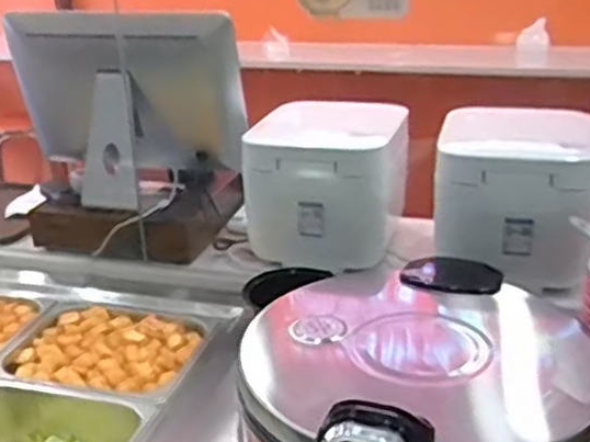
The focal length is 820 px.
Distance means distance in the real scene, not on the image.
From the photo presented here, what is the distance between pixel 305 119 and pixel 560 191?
0.561 m

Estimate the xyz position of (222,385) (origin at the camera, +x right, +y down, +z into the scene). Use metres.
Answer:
(-0.112, 0.252, 1.238)

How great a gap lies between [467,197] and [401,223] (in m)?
0.337

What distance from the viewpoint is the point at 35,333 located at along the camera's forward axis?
143.3 cm

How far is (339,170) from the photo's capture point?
4.803 feet

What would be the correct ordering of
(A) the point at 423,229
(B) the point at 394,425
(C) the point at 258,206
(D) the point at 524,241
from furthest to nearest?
(A) the point at 423,229 > (C) the point at 258,206 > (D) the point at 524,241 > (B) the point at 394,425

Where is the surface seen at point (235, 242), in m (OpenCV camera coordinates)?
(-0.120, 0.044, 1.633)

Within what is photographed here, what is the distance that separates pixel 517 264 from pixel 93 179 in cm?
82.7

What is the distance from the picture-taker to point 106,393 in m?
1.229

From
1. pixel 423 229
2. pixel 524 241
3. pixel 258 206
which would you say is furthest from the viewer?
pixel 423 229

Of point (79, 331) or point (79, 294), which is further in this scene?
point (79, 294)

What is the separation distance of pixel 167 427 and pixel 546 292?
0.698m

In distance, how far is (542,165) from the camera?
4.568ft

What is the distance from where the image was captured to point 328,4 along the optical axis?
1.324 m

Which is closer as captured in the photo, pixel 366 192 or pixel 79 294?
pixel 366 192

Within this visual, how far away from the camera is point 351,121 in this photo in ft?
5.417

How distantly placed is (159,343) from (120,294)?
0.912 ft

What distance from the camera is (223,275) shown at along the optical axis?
5.236 ft

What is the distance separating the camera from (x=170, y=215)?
1714mm

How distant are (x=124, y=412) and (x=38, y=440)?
7.18 inches

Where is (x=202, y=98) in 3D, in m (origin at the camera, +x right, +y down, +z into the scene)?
(-0.183, -0.242, 1.621)

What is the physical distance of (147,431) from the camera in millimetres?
1139
